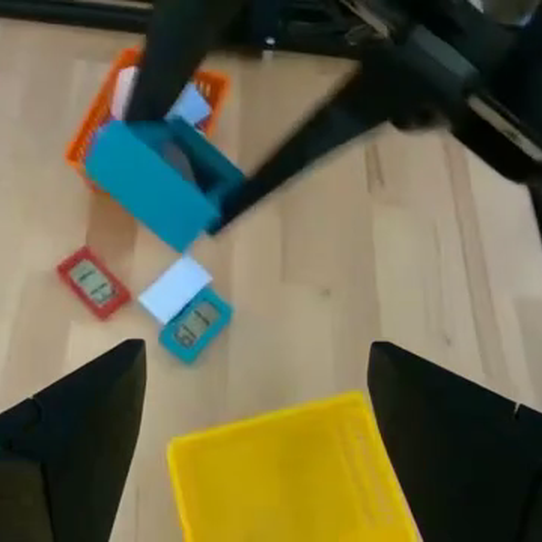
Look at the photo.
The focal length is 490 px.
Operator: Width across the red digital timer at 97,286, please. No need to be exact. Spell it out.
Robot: four centimetres
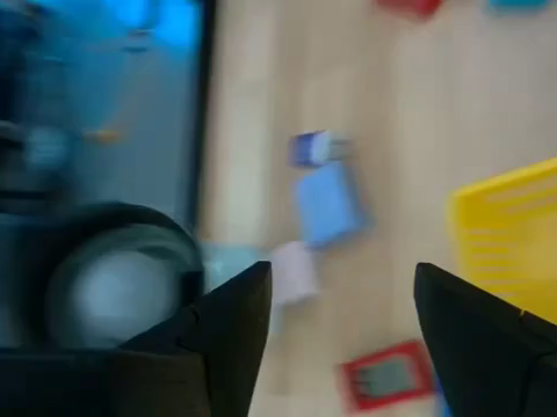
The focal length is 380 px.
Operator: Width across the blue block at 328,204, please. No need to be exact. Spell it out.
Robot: five centimetres
